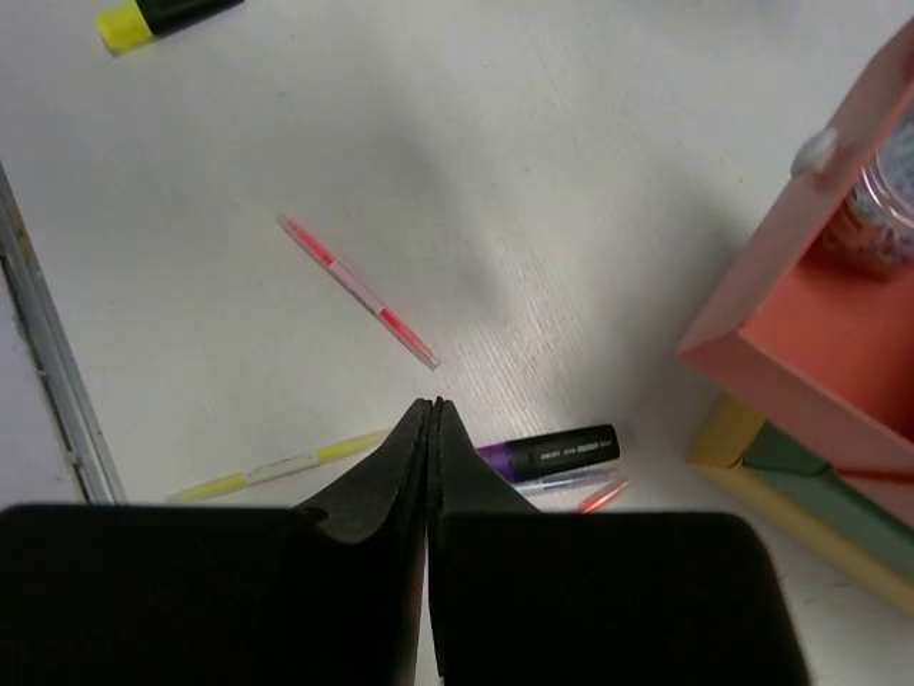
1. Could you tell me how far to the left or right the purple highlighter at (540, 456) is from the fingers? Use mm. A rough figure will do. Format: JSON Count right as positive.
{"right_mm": 59}
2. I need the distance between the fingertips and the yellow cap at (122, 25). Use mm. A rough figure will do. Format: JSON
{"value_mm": 430}
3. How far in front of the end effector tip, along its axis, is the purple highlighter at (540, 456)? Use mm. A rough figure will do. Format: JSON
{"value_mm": 95}
